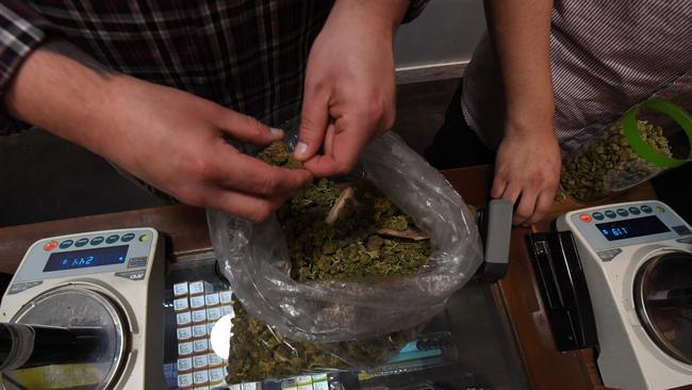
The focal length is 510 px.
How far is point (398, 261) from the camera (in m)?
0.561
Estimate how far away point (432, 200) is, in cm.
56.3
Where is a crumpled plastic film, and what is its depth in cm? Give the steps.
Pixel: (359, 295)
Edges: (237, 295), (474, 225)
Size in the image = √((474 - 237)² + (295 - 225)²) = 247 px
Physical size ≈ 25.0 cm
Distance = focal length · physical size / size in the image = 510 · 25.0 / 247 = 51.6 cm
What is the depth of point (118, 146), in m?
0.390
